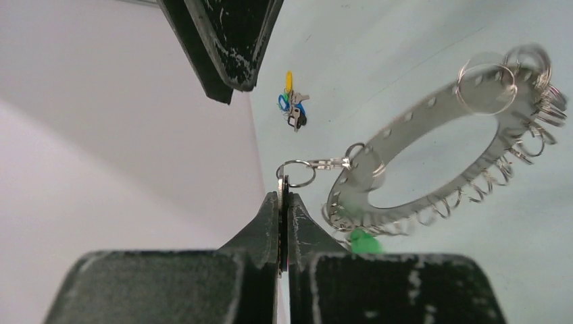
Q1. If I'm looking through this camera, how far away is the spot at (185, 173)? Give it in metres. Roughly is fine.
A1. 0.72 metres

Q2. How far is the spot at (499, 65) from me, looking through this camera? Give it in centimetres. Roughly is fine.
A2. 30 centimetres

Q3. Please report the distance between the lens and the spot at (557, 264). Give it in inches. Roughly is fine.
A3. 11 inches

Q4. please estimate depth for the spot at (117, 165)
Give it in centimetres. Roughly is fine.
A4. 66 centimetres

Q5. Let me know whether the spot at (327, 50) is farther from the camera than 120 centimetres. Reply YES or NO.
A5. NO

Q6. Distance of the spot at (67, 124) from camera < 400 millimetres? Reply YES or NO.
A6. NO

